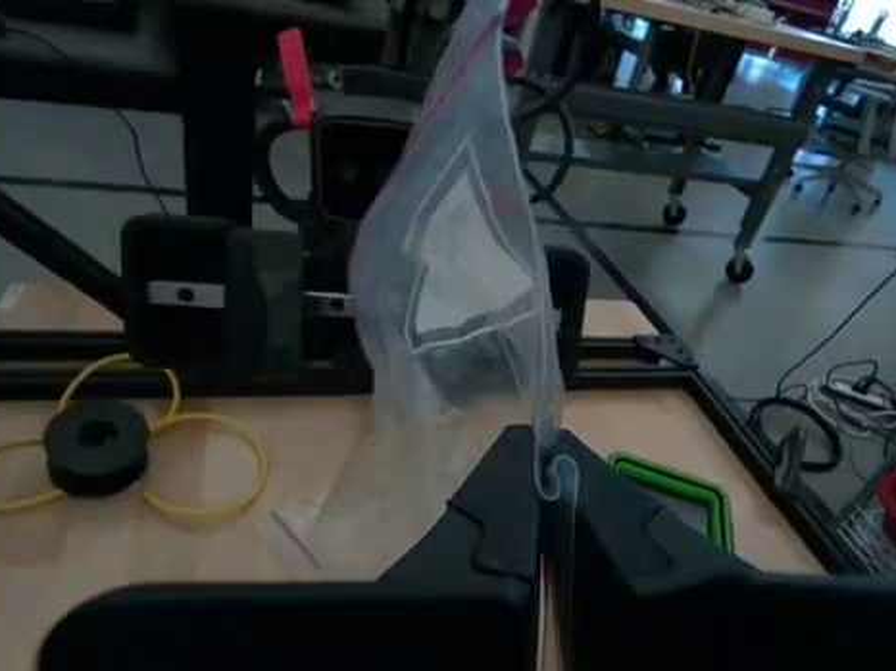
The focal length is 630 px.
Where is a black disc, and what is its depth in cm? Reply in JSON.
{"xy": [97, 431], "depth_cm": 46.5}
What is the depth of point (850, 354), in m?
2.560
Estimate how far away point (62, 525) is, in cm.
43.5
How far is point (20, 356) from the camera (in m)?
0.537
